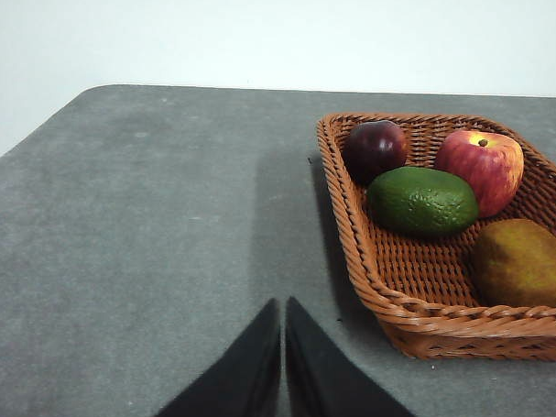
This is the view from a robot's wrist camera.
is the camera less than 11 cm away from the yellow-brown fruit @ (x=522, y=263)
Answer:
no
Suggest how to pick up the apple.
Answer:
Grip its sides gently to avoid bruising.
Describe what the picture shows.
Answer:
A brown wicker basket holding a red-yellow apple, a dark purple fruit, a green avocado-like fruit and a yellowish-brown fruit sits on a gray surface, with dark gripper tips at the bottom edge.
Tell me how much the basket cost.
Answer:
The photo can't tell me the basket's price.
